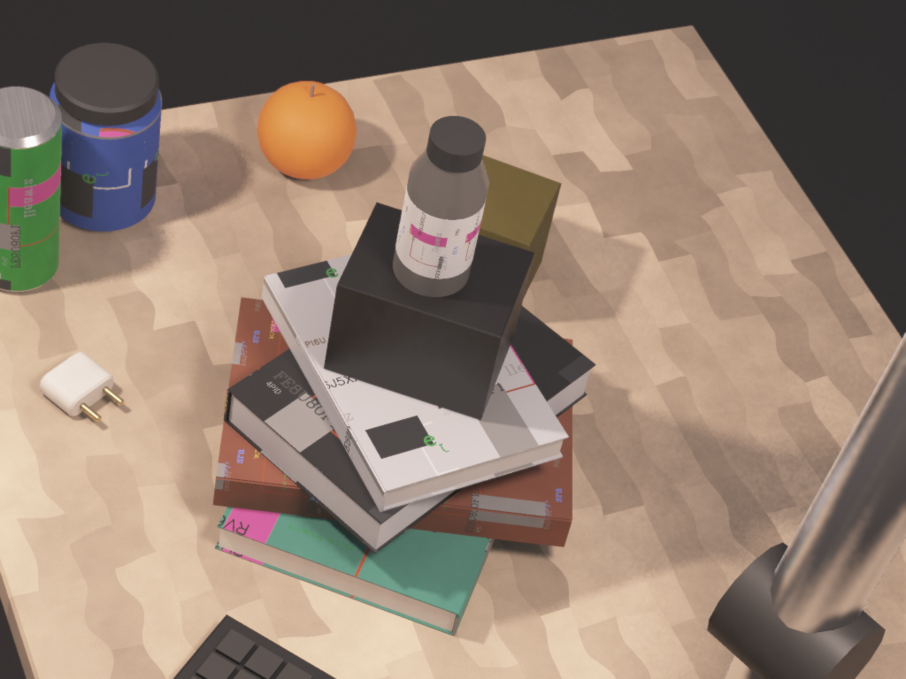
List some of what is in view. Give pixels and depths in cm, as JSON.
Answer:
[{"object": "bottle", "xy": [442, 209], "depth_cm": 118.0}, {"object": "plug", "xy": [79, 385], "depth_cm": 134.8}]

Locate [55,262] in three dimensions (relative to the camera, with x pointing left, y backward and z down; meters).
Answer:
(0.252, -1.413, -0.049)

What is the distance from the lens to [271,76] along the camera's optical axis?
2.71m

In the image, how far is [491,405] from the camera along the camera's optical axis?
50.41 inches

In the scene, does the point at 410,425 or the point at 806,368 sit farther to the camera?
the point at 806,368

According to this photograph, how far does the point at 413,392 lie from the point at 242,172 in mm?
306

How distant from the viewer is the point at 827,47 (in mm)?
2904

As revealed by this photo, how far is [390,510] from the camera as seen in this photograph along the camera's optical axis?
124.4cm

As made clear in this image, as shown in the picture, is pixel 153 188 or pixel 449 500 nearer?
pixel 449 500

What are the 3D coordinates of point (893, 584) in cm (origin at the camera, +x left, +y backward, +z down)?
(-26.9, -136.0, 15.0)

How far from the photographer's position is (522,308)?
136.1 cm

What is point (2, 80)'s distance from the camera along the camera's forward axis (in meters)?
2.64

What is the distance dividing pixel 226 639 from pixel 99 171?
1.099 ft

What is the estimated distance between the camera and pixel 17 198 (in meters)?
1.35

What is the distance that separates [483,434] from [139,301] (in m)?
0.28

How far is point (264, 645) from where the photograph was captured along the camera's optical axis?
124.7 centimetres

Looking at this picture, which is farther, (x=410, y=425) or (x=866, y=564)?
(x=410, y=425)

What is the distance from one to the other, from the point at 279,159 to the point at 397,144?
0.10 metres
